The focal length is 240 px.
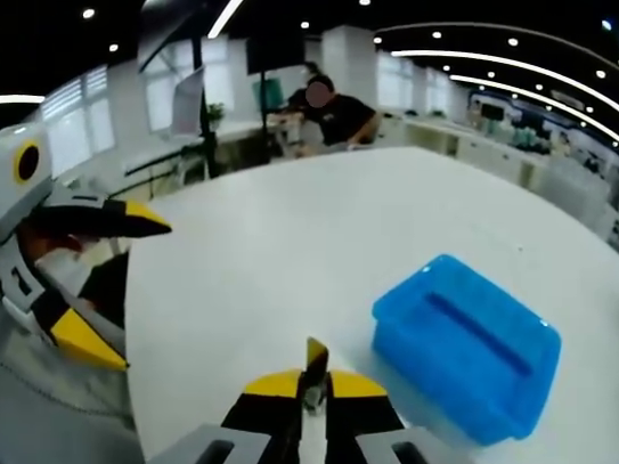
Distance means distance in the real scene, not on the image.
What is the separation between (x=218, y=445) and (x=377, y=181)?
2.002 ft

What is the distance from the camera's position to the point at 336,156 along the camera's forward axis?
0.822 metres

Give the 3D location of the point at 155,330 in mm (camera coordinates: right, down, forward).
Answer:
(-176, 108, 218)

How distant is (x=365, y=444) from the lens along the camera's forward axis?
4.3cm

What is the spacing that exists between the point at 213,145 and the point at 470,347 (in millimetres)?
903

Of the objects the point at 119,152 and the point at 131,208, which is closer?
the point at 131,208

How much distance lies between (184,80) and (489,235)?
3.467ft

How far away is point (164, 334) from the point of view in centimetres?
21.4

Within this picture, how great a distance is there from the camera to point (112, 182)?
319.2 centimetres

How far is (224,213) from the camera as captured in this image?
1.508 ft

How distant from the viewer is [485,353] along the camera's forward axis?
17.3cm

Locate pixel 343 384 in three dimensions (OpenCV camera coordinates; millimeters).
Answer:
(14, 61, 82)

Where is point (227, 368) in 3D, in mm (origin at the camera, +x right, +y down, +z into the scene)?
(-76, 123, 185)

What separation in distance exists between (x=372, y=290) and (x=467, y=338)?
12.6cm

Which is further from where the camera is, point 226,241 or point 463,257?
point 226,241

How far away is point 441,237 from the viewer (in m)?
0.361

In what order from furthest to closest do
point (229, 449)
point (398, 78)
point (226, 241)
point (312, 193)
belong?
point (398, 78) → point (312, 193) → point (226, 241) → point (229, 449)

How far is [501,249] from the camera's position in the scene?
32.7 cm

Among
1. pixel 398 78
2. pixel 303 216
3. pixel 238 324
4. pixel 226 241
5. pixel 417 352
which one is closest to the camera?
pixel 417 352

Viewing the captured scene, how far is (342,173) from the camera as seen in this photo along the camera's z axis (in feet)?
2.116

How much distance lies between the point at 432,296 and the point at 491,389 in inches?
5.05

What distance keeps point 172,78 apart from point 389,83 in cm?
409.4

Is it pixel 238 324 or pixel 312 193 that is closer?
pixel 238 324
